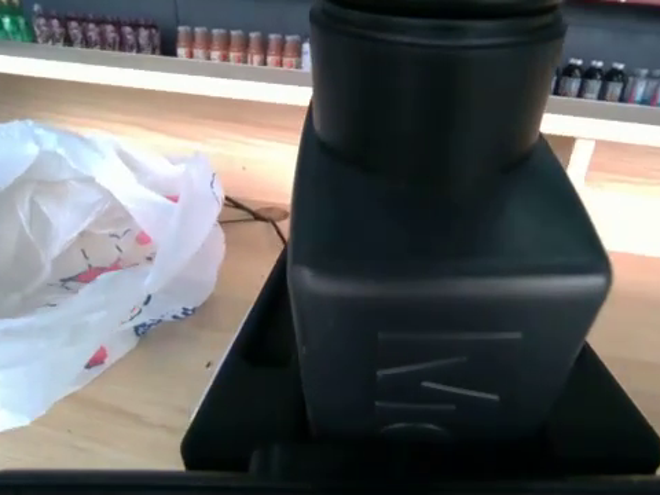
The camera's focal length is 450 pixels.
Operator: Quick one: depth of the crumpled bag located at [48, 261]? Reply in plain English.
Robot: The depth is 44.9 cm.
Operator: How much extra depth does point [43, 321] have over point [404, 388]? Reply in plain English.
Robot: My estimate is 15.8 cm.
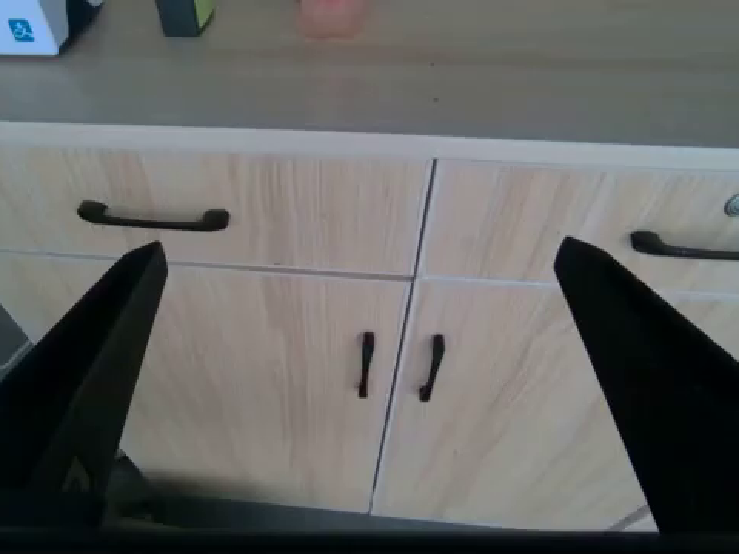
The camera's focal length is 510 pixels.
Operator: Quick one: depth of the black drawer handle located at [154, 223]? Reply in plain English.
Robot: The depth is 38.4 cm.
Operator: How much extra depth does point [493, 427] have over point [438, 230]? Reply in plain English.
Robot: My estimate is 29.4 cm.
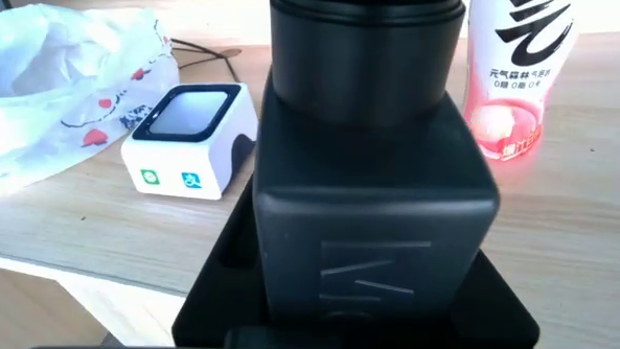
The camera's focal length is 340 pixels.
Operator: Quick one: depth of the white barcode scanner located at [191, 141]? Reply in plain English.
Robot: The depth is 28.9 cm.
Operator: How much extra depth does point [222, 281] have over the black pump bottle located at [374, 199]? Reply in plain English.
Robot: My estimate is 2.3 cm.
